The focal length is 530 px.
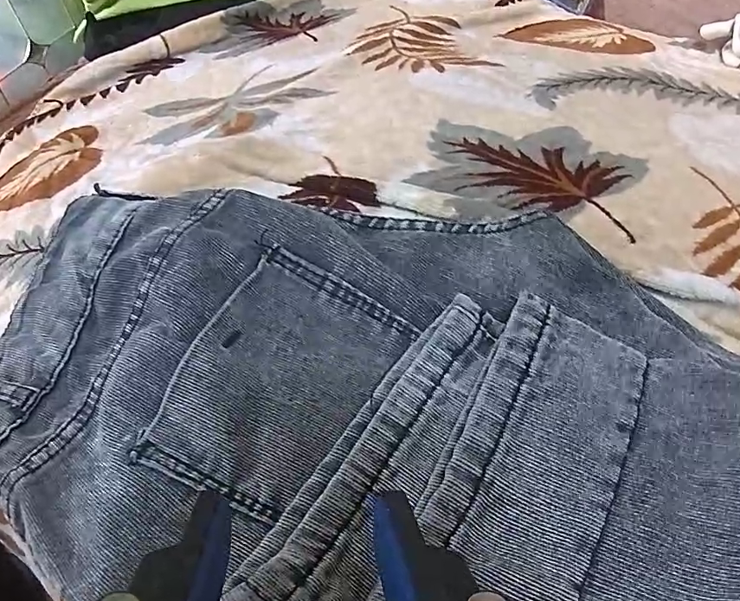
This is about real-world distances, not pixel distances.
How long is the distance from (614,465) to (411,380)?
88mm

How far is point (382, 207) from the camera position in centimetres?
31.4

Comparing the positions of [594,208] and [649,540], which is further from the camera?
[594,208]

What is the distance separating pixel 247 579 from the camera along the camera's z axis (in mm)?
156

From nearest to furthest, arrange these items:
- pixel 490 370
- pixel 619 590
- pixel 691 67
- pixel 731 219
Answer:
1. pixel 619 590
2. pixel 490 370
3. pixel 731 219
4. pixel 691 67

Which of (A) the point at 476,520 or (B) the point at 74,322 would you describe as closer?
(A) the point at 476,520

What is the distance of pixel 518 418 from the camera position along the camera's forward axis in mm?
194

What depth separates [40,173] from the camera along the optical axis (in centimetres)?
40.5

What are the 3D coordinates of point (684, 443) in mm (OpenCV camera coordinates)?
(129, 53, 183)

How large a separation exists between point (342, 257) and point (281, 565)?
5.49 inches

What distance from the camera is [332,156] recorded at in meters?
0.36

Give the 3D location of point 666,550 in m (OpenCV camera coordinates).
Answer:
(0.114, 0.087, 0.159)

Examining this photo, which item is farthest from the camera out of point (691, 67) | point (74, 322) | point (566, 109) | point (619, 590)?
point (691, 67)

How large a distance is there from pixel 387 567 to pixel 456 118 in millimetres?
342

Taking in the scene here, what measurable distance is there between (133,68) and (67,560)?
0.55m

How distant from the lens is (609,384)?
0.20 m

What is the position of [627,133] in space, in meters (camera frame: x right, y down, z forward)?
(0.195, -0.128, 0.353)

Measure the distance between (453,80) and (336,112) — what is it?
0.346ft

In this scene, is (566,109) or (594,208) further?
(566,109)

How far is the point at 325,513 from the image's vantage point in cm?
17.5

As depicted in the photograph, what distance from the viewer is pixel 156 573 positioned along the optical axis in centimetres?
7.8

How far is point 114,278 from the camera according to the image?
242 mm

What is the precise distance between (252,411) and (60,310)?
130 mm
